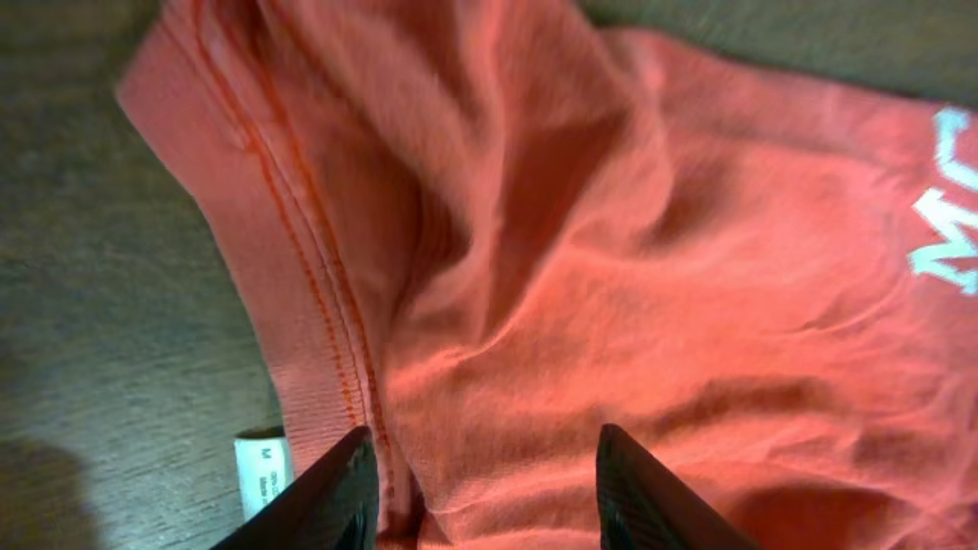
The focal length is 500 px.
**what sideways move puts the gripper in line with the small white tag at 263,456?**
Left: 53 millimetres.

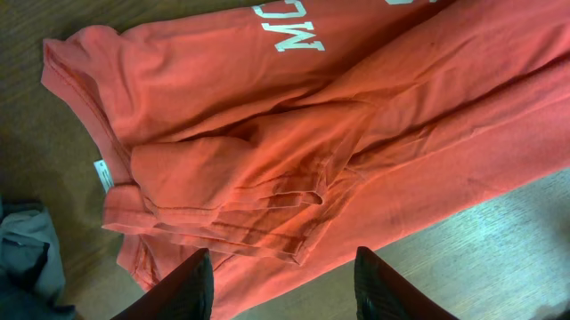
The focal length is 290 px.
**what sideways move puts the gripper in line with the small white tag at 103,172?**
Left: 164 millimetres.

